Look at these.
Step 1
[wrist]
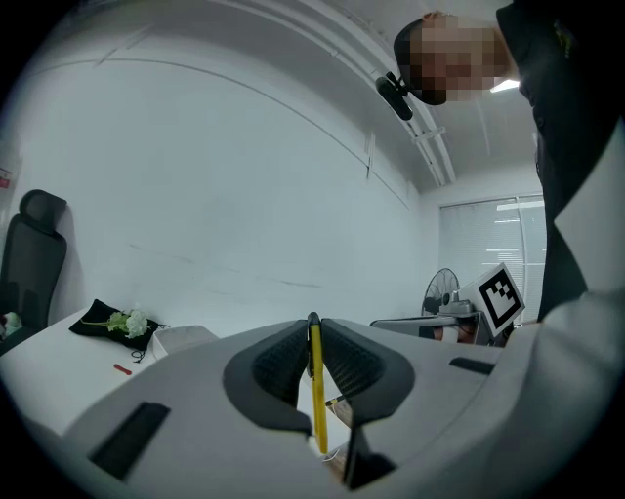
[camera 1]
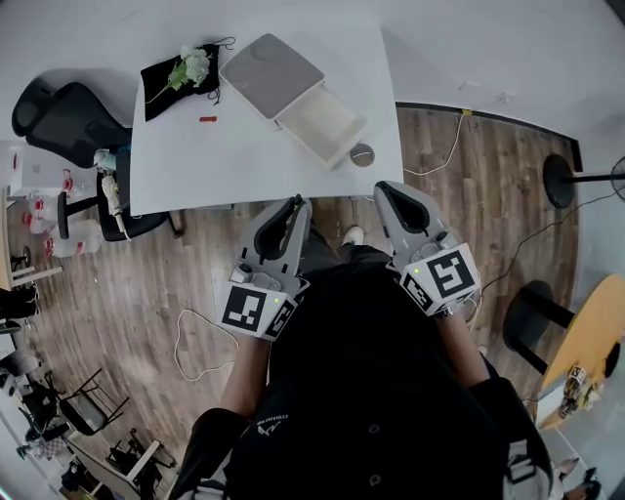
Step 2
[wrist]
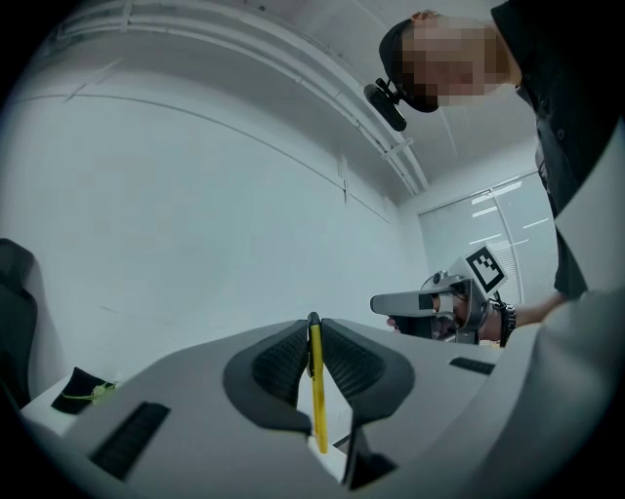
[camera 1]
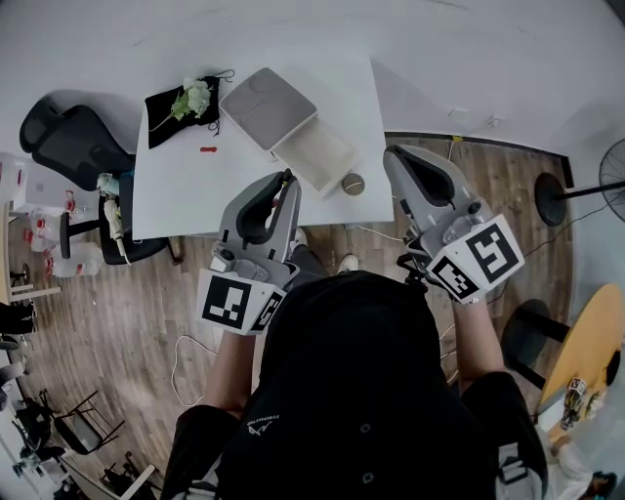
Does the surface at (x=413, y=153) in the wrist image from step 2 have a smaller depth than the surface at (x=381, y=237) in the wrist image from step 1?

No.

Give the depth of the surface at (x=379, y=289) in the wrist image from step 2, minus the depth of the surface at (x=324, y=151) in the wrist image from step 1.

31.0 centimetres.

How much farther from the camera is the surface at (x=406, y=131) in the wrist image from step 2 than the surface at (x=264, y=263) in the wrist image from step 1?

100.6 centimetres.

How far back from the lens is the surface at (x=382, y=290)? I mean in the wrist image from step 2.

126.4 centimetres.

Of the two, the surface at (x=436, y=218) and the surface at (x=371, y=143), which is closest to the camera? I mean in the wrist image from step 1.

The surface at (x=371, y=143).

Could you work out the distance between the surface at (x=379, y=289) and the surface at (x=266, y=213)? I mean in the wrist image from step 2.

111.3 centimetres.

